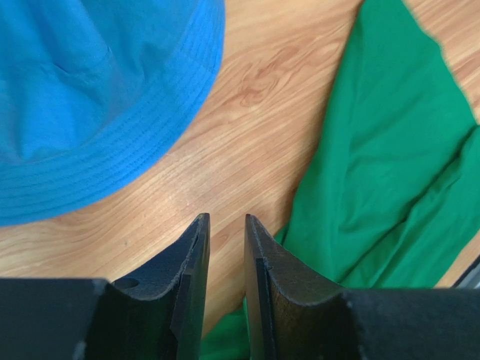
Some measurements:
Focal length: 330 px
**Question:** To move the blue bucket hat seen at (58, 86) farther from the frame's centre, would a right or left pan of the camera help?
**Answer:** right

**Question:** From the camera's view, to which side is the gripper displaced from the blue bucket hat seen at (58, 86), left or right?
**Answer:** right

